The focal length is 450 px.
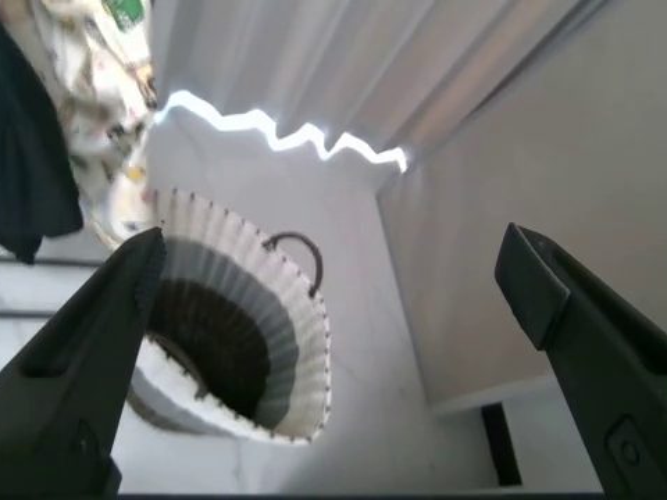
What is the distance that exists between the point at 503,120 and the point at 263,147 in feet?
2.536

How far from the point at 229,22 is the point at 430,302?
3.420 feet

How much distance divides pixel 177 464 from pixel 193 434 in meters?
0.093

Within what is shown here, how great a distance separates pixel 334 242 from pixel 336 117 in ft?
1.551

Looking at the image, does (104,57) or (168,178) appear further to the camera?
(168,178)

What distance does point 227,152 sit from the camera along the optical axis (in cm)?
148.7

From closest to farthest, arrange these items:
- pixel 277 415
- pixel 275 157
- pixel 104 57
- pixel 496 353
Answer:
pixel 104 57 < pixel 277 415 < pixel 496 353 < pixel 275 157

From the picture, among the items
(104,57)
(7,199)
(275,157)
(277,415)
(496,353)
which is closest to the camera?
(104,57)

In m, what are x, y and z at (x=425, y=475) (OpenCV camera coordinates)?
(0.262, 0.642, 1.293)

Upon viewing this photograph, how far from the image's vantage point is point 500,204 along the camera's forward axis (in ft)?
4.240

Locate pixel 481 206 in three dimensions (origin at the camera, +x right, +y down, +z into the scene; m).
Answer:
(0.431, -0.129, 1.346)

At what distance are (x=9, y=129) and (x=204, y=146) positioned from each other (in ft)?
3.539

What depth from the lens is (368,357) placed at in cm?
139.7

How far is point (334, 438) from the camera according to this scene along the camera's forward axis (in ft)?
4.028

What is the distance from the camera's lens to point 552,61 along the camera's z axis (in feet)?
3.985

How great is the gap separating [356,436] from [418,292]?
50.2 cm

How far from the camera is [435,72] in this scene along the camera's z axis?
148.3cm

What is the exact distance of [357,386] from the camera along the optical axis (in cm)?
133.5

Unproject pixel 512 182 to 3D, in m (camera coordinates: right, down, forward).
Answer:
(0.490, -0.187, 1.272)

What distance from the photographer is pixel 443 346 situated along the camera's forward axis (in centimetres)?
138.7

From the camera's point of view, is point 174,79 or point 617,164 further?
point 174,79

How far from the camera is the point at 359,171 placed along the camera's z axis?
5.672 feet

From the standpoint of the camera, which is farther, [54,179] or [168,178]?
[168,178]
